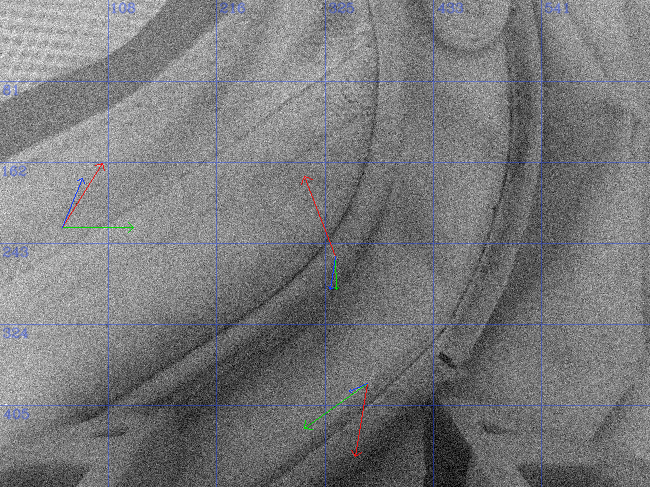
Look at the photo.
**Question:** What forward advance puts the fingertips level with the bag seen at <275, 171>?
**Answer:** 0.012 m

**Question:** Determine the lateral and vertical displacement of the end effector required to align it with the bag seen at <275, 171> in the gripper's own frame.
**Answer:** left by 0.005 m, up by 0.041 m

